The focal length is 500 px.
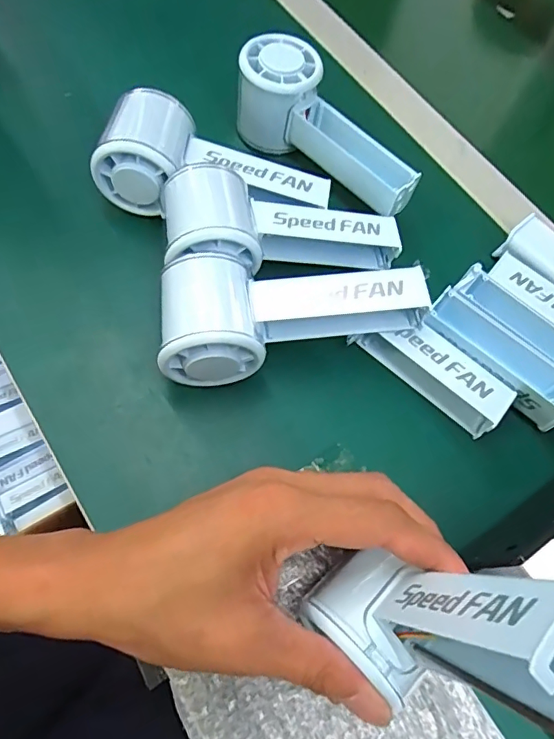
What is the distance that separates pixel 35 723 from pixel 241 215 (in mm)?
372

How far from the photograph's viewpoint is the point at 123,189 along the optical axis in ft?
1.074

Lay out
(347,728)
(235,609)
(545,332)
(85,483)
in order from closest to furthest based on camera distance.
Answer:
1. (235,609)
2. (347,728)
3. (85,483)
4. (545,332)

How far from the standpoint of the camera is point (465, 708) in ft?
0.807

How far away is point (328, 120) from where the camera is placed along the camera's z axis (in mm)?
367

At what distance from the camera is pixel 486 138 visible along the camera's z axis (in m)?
1.814

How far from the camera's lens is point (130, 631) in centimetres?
19.5

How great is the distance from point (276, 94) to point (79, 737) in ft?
1.514

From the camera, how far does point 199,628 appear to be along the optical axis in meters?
0.191

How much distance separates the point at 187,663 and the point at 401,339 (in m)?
0.202

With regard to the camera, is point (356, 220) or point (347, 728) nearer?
point (347, 728)

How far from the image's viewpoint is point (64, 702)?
0.359 metres

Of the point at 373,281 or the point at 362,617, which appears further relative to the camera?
the point at 373,281

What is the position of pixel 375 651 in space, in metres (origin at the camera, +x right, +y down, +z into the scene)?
(0.039, 0.113, 0.202)

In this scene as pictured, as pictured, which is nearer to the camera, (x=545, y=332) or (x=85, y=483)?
(x=85, y=483)

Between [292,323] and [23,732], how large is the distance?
334 mm

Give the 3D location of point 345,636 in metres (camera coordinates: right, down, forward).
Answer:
(0.028, 0.109, 0.206)

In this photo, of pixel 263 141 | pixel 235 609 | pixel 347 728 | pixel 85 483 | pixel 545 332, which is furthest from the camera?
pixel 263 141

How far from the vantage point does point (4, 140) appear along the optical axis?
0.400m

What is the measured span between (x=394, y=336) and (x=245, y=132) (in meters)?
0.202

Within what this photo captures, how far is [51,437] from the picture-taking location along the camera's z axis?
0.280 meters

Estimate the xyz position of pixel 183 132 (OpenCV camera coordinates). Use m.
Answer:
(-0.061, -0.154, 0.329)

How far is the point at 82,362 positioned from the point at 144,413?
5.2 centimetres
